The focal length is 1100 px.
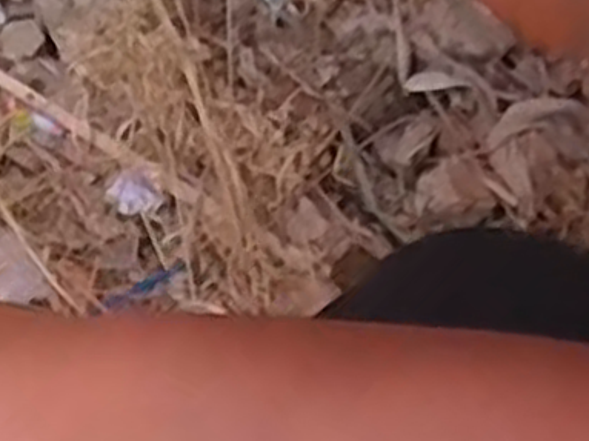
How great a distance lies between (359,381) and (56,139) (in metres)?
0.609

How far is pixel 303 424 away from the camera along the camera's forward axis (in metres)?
0.342

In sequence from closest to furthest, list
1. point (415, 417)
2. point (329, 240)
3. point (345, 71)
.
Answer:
point (415, 417) → point (329, 240) → point (345, 71)

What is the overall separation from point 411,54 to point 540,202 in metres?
0.172

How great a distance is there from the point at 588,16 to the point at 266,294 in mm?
379

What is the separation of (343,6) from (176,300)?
0.329 meters

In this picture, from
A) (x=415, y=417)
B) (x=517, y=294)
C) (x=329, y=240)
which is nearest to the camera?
(x=415, y=417)

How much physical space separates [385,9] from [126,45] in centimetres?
24.6

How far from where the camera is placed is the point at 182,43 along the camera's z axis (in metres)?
0.902

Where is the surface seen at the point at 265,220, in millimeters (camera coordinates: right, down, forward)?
(-23, 0, 876)

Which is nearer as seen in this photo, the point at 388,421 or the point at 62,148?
the point at 388,421

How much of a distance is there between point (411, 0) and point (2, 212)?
1.361 feet

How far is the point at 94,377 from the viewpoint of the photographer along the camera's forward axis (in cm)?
35.4

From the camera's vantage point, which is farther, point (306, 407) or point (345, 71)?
point (345, 71)

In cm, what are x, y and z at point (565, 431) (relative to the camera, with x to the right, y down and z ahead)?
(7.9, 6.2, 32.9)

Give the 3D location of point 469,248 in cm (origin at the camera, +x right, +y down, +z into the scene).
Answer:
(7.6, 1.2, 49.2)

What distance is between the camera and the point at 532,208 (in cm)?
90.1

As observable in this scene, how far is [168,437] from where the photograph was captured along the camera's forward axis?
1.149 ft

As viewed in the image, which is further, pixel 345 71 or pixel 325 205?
pixel 345 71

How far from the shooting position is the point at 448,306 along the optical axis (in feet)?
1.650

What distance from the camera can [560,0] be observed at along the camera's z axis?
3.220ft

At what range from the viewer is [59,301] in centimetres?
82.3

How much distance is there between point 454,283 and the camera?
1.635ft
